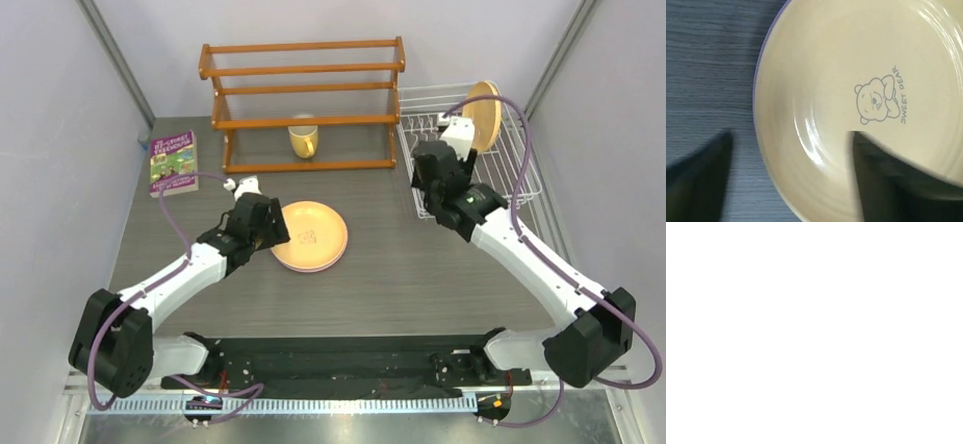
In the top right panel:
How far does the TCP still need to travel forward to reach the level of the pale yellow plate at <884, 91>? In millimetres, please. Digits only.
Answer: 65
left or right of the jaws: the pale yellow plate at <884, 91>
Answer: right
